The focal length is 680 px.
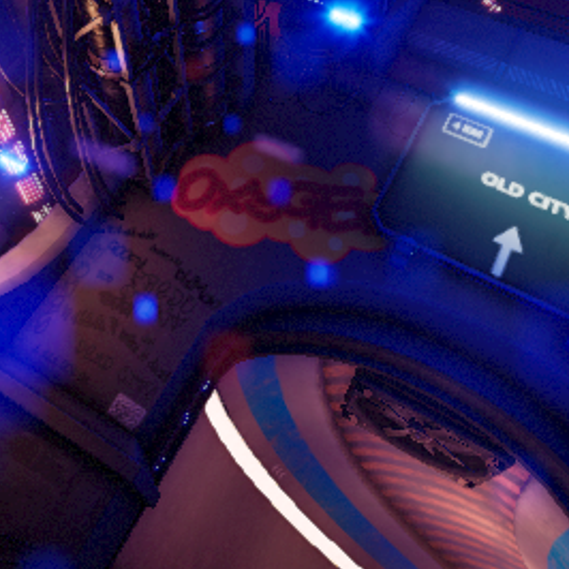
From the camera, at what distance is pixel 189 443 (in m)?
27.7

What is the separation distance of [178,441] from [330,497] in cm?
1944

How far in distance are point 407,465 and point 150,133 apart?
75.9 feet

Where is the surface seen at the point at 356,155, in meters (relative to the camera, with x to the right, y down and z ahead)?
(2.30, -4.40, 22.71)

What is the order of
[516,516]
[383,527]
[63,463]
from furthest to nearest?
[383,527]
[516,516]
[63,463]

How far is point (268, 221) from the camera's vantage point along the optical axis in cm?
2158

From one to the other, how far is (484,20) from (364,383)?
49.6 ft

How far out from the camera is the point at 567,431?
2214cm

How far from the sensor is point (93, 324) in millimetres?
19968

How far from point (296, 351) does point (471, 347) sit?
5918mm

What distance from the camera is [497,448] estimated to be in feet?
82.2

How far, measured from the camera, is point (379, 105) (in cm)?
2343

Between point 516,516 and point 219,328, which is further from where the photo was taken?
point 516,516

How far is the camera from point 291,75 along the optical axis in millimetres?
23951

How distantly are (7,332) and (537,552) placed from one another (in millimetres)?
22765

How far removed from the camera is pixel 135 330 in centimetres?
1996

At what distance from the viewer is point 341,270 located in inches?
829

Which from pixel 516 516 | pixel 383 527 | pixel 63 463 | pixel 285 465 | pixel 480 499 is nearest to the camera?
pixel 63 463

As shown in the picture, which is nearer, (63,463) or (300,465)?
(63,463)

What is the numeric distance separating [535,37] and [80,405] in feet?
71.5

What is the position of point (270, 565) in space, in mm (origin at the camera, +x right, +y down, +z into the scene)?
(-1070, 14177, 39519)

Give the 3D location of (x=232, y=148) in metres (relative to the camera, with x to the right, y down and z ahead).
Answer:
(-1.81, -4.65, 22.60)

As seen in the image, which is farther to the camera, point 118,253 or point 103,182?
point 118,253
